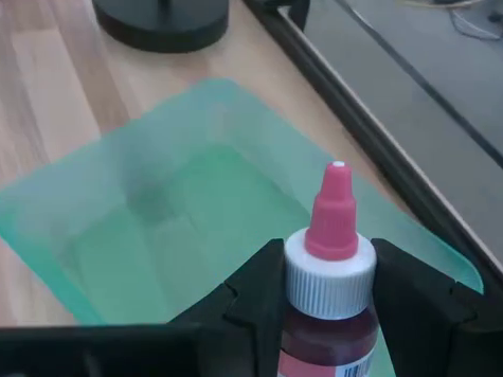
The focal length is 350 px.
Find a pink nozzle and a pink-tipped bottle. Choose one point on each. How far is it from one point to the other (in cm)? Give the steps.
Pink nozzle: at (331, 232), depth ≈ 8.8 cm
Pink-tipped bottle: at (329, 334), depth ≈ 9.0 cm
Gap in the image plane ≈ 2.7 cm
Depth gap = 9.0 - 8.8 = 0.2 cm
Straight-line distance = sqrt(gap in the image plane^2 + depth gap^2) = sqrt(2.7^2 + 0.2^2) = 2.7 cm
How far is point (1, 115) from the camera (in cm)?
29.6
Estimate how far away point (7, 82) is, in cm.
31.7
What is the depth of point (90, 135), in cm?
30.4
